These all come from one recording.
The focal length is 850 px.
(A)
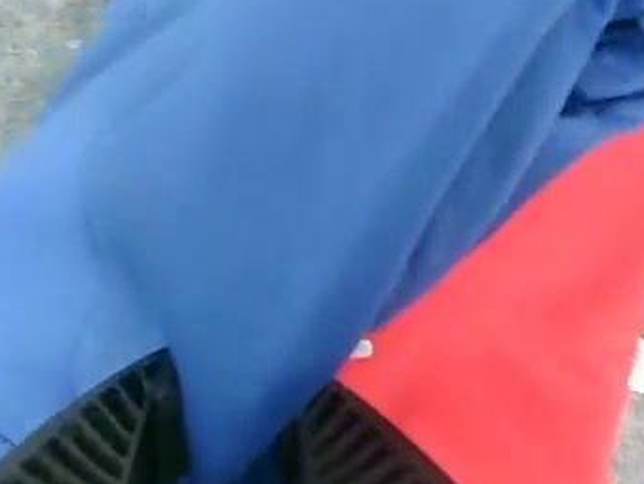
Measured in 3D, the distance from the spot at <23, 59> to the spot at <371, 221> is 6.2 inches.
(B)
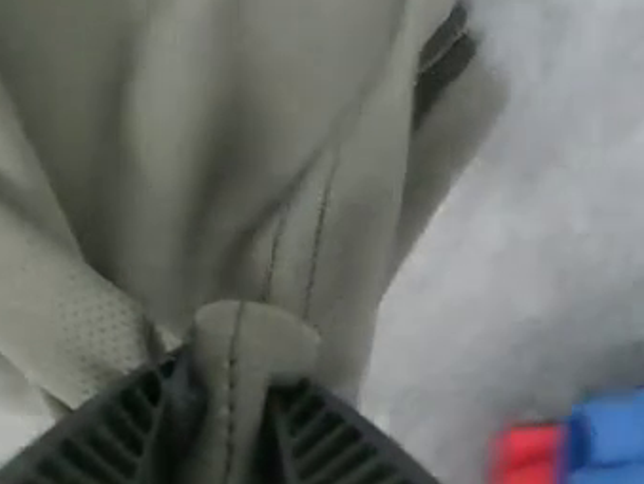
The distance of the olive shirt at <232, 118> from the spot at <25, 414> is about 4.1 inches.
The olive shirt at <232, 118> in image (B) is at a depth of 7.5 inches.
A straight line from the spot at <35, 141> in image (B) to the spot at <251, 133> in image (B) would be 2.0 inches long.
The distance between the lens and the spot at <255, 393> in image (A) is 5.0 inches.
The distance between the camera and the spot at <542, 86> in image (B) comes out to 8.0 inches.
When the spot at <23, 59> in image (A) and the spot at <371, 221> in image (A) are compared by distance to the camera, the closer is the spot at <371, 221> in image (A).
